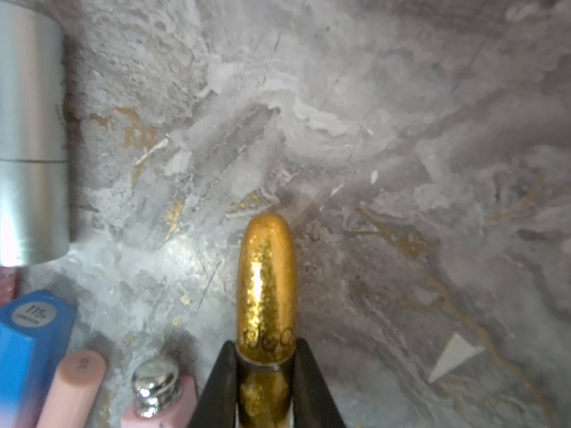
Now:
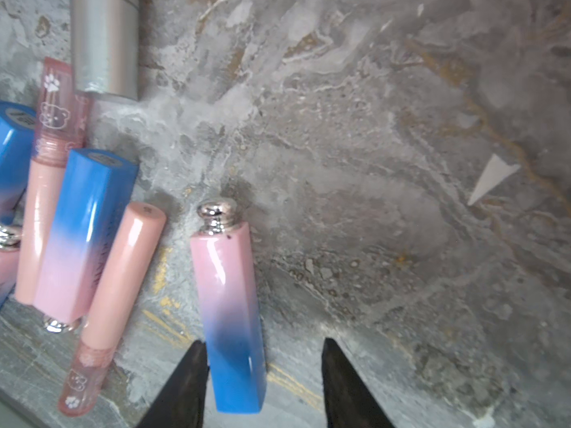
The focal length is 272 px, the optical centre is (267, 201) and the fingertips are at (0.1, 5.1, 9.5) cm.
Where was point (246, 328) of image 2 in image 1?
out of view
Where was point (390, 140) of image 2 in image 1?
[344, 309]
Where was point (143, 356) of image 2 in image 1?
out of view
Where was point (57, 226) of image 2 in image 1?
out of view
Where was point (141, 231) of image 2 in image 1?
[71, 402]
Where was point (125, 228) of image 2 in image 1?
[53, 400]
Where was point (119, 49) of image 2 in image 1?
[41, 213]
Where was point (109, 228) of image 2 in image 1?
[40, 388]
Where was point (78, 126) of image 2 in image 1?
[6, 272]
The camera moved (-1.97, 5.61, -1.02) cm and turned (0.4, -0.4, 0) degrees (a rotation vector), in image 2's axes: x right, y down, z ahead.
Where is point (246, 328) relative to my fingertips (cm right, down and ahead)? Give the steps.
In image 1: out of view, so can't triangulate
Estimated depth ≈ 10.4 cm
Right of the camera ≈ -0.8 cm
Down from the camera ≈ 4.5 cm
Offset = (right, down, depth) - fingertips = (-0.8, 4.5, 10.4) - (0.1, 5.1, 9.5) = (-0.9, -0.6, 0.9) cm
Would closing now pinch that exact spot? maybe
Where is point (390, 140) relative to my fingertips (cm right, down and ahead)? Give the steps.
In image 1: (344, 309)
Lens distortion: small
Without the rotation = (344, 309) rotated by (-0.4, 0.4, 0) degrees = (346, 311)
Disparity in y = 311 - 140 = 171 px
Pixels from centre = 311 - 201 = 110 px
Depth = (focal length * move down - pixels from centre * move ahead) / disparity = (272 * 5.61 - 110 * (-1.02)) / 171 = (1525.92 - (-112.2)) / 171 = 1638.12 / 171 = 9.6 cm
Right of the camera ≈ 4.3 cm
Down from the camera ≈ -2.0 cm
Offset = (right, down, depth) - fingertips = (4.3, -2.0, 9.6) - (0.1, 5.1, 9.5) = (4.2, -7.1, 0.1) cm
Would closing now pinch that exact spot? no
